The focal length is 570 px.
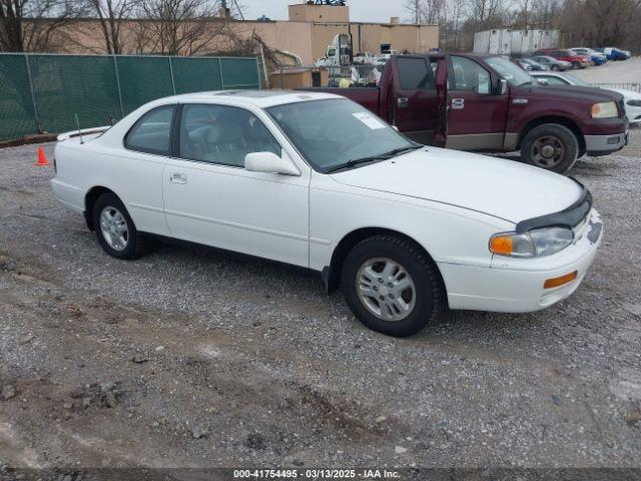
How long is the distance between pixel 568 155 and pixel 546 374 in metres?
5.85

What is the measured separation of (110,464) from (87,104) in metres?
14.6

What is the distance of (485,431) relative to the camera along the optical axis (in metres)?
2.88

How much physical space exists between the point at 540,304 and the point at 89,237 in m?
4.69

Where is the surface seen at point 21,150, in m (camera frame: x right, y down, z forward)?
(-6.83, -2.05, 13.04)

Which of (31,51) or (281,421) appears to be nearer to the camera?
(281,421)

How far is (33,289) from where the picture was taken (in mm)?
4750

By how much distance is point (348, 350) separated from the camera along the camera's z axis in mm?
3670

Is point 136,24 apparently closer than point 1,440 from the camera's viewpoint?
No

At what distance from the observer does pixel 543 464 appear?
8.68 feet

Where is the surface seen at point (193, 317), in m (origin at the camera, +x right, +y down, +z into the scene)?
(-0.93, 0.56, 4.21)

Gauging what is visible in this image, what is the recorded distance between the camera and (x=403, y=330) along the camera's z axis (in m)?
3.72

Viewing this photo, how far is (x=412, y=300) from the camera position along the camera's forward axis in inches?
144

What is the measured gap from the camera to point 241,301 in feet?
14.6

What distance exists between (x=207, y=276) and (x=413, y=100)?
17.7 feet

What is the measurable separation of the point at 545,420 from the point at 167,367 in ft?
7.17

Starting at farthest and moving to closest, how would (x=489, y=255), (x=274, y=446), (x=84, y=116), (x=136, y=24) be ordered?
(x=136, y=24) → (x=84, y=116) → (x=489, y=255) → (x=274, y=446)

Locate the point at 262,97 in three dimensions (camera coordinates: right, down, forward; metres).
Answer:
(-0.46, -1.14, 4.56)

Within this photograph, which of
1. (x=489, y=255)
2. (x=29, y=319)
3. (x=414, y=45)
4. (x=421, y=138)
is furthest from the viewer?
(x=414, y=45)

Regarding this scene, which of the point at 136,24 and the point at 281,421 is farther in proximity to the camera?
the point at 136,24

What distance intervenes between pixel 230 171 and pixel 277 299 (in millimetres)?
1049

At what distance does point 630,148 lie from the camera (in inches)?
456

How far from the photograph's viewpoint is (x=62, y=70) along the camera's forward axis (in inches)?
582
